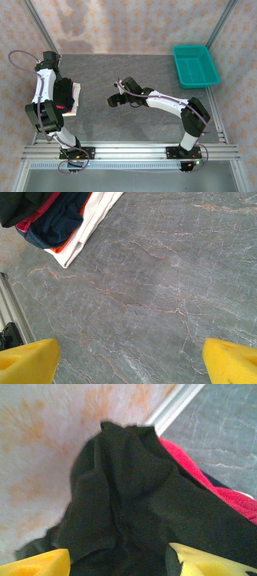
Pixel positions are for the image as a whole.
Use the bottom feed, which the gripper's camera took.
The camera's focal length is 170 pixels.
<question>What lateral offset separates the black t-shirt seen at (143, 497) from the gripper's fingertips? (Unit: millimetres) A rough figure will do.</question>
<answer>Right: 23 mm</answer>
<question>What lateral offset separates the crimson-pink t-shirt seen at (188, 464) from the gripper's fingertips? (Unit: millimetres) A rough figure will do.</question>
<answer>Right: 69 mm</answer>
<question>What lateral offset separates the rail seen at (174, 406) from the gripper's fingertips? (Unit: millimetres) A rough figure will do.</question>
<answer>Right: 93 mm</answer>
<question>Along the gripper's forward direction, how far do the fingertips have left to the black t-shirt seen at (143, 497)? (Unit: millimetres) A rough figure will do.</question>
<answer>63 mm</answer>
